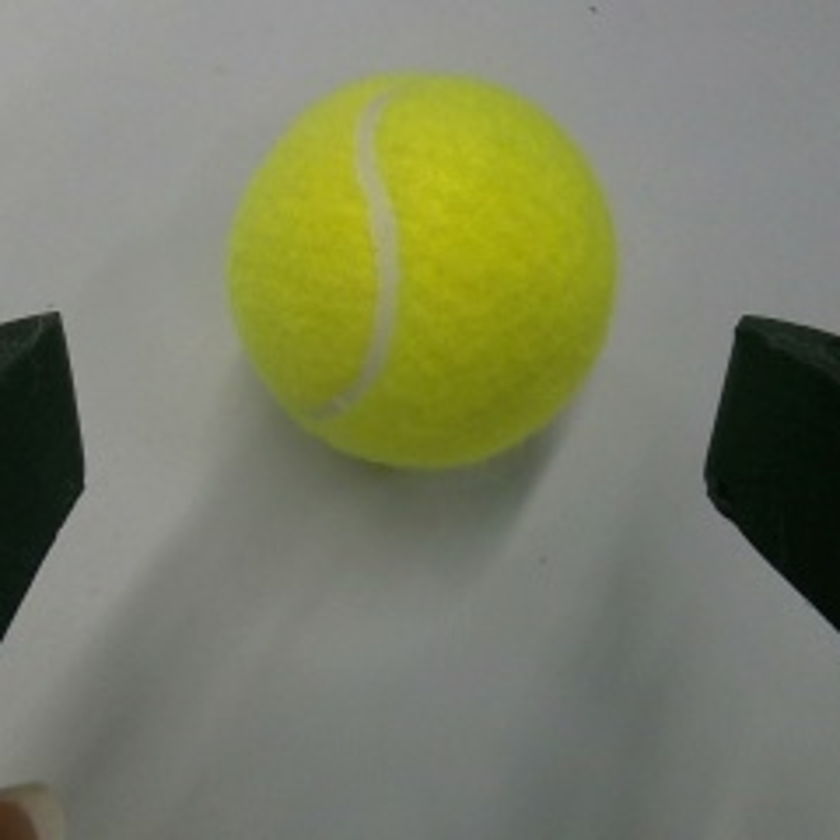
To grasp the ball, what opening width is needed? Tell me briefly.
Answer:
It measures about 6.1cm.
